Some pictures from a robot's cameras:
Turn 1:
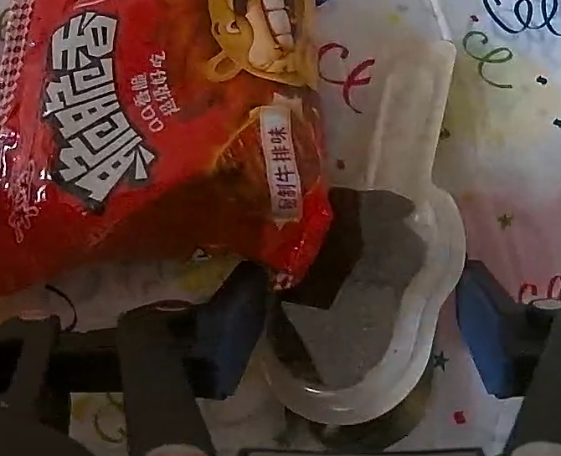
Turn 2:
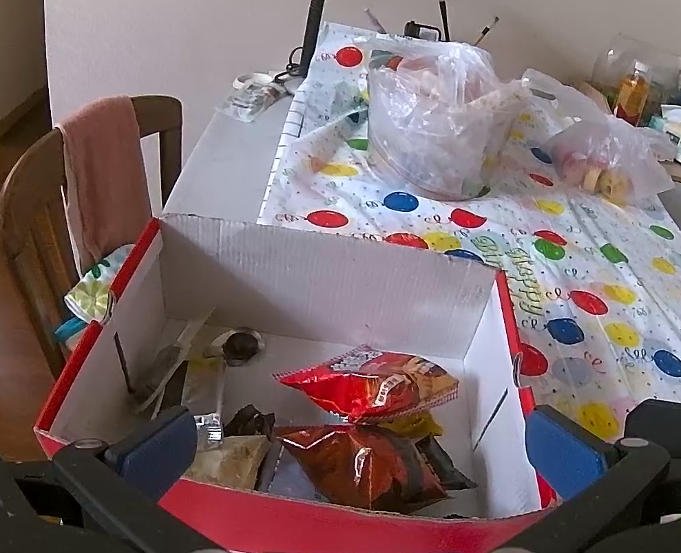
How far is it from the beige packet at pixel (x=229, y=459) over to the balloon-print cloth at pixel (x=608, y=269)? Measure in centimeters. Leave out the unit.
54.0
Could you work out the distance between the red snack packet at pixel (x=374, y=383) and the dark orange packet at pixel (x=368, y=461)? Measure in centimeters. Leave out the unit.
6.9
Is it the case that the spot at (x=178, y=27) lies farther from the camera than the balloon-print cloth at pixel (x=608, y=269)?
Yes.
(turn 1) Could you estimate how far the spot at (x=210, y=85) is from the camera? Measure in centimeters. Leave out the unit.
15.3
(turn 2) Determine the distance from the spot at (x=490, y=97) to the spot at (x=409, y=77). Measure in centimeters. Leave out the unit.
11.2
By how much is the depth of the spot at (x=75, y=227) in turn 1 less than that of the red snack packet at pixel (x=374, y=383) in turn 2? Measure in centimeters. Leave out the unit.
18.9
